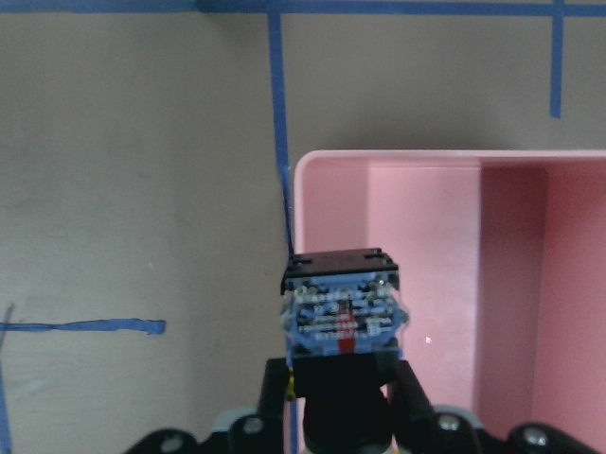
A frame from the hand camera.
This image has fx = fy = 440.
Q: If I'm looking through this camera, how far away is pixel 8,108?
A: Close to 12.6 in.
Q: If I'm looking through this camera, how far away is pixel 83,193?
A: Close to 13.2 in.
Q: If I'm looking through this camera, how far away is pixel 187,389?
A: Close to 14.3 in.
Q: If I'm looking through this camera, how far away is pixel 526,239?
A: Close to 15.0 in.
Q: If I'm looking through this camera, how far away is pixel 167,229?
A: Close to 13.6 in.
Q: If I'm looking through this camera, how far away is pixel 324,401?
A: Close to 5.3 in.
